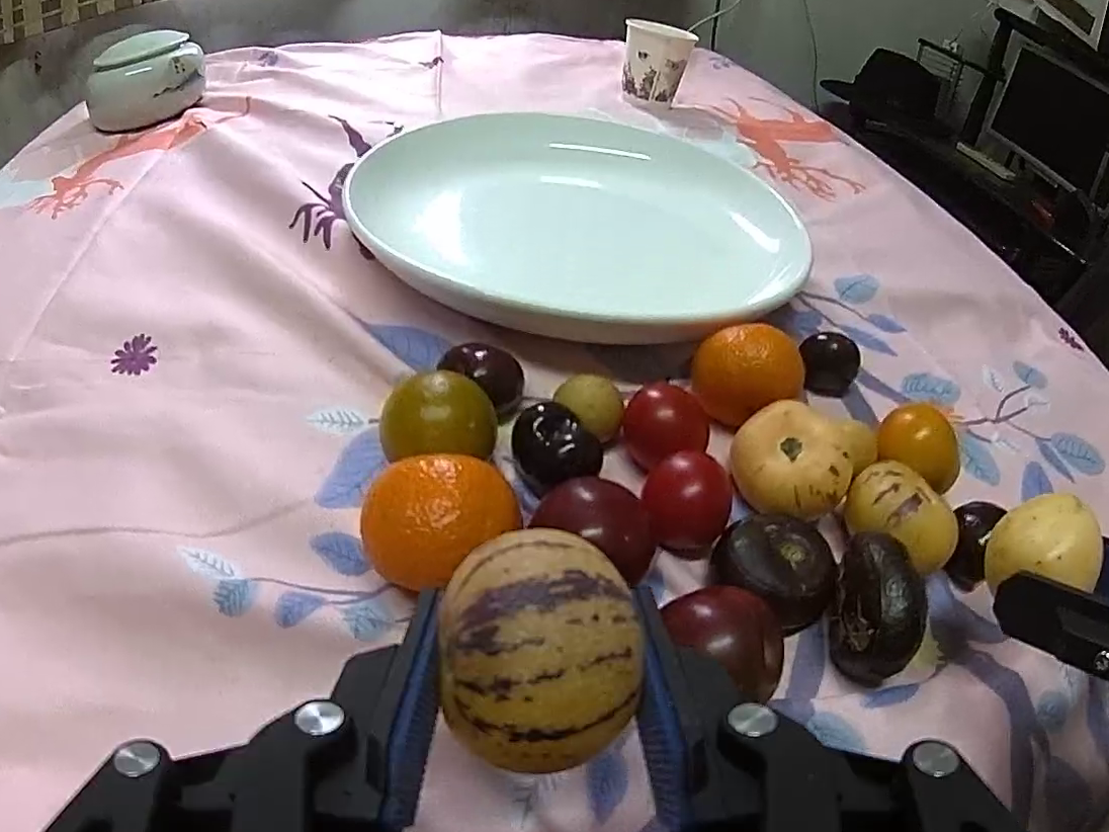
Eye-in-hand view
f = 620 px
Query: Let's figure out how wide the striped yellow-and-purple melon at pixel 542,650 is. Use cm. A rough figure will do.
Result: About 3 cm, judging by the image.
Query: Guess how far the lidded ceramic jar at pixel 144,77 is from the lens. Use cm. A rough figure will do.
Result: The lidded ceramic jar at pixel 144,77 sits about 44 cm away.
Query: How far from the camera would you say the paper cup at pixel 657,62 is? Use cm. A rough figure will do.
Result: The paper cup at pixel 657,62 sits about 50 cm away.
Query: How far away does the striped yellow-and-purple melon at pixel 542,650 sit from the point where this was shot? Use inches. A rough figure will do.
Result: 3 in or so.
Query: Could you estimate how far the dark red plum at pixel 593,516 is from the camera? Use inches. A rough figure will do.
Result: It's 7 in away.
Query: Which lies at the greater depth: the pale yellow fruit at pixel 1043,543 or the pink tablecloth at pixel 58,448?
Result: The pink tablecloth.
